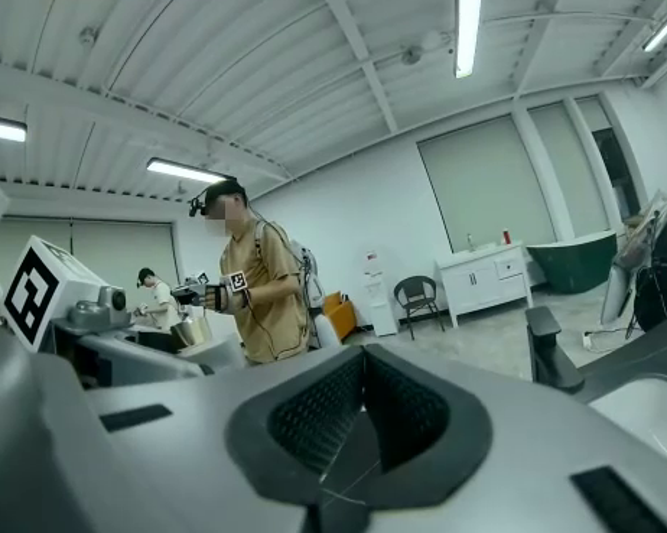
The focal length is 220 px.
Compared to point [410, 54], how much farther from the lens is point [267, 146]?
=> Roughly 1.50 metres
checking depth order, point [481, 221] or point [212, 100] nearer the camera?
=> Point [212, 100]
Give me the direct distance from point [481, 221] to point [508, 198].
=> Roughly 0.53 metres
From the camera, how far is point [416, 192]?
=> Roughly 2.75 metres
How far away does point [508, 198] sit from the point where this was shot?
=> Roughly 2.31 metres
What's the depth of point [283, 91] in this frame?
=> Roughly 1.74 metres
